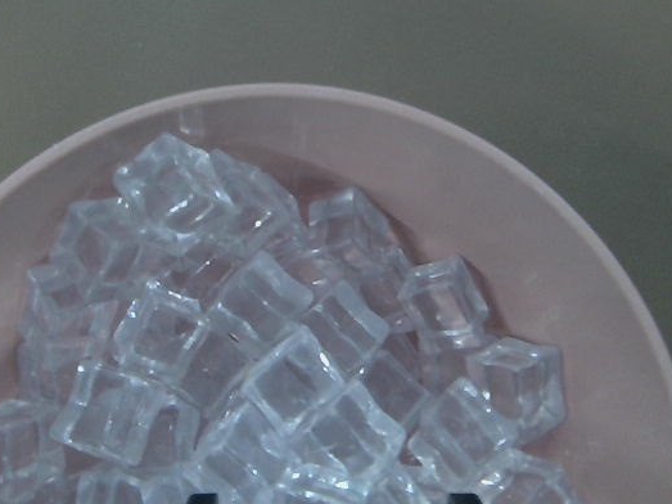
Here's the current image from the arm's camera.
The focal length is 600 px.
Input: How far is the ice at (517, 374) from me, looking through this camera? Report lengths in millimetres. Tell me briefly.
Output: The z-distance from the camera to the ice at (517, 374) is 177 millimetres.
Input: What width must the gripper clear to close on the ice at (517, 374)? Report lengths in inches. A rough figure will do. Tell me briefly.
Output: A gripper closing on the ice at (517, 374) needs an opening of about 1 inch.
